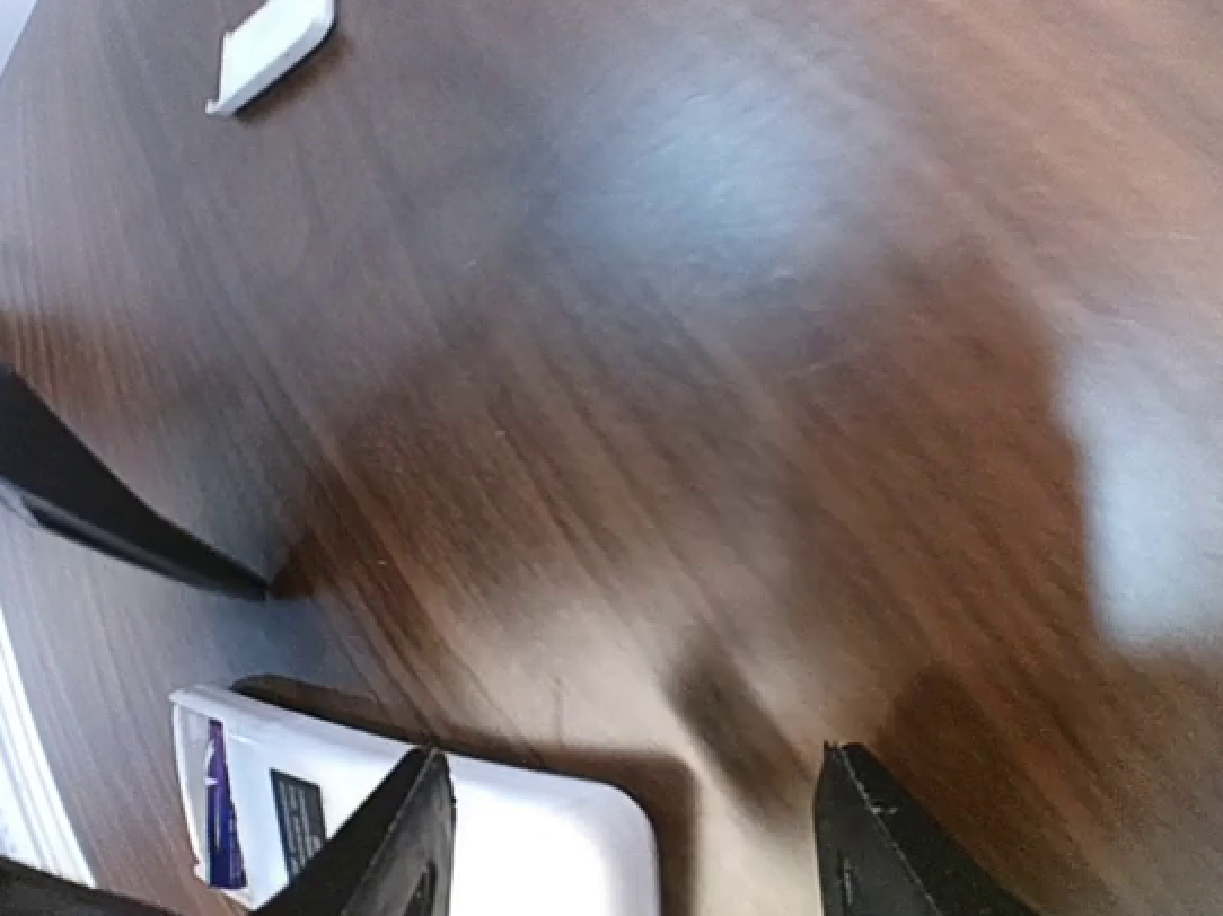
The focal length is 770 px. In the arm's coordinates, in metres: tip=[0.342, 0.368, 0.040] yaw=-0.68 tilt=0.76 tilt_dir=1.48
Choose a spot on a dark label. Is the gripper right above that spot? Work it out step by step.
Dark label: pixel (298, 799)
Spot straight below the gripper: (704, 743)
Gap right in the image ~ -0.081 m
Gap up in the image ~ -0.023 m
Image right, in the arm's axes = (cos(yaw), sin(yaw)) = (cos(-0.68), sin(-0.68)) = (0.778, -0.629)
Image up, in the arm's axes = (-sin(yaw), cos(yaw)) = (0.629, 0.778)
Move = gap right * image right + gap up * image up = -0.081 * (0.778, -0.629) + (-0.023) * (0.629, 0.778) = (-0.077, 0.033) m
Goal = tip + move = (0.342, 0.368) + (-0.077, 0.033) = (0.265, 0.401) m
Distance to move = sqrt((-0.077)**2 + 0.033**2) = 0.084 m
Lined up (within 0.02 m)? 0.084 >= 0.02, so no
